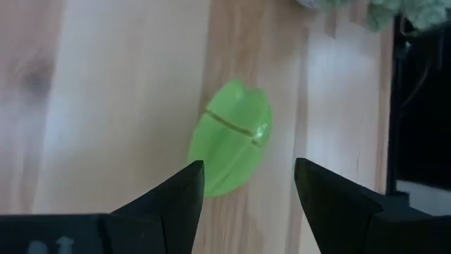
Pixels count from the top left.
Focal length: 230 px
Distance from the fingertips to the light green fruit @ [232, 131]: 0.030 m.
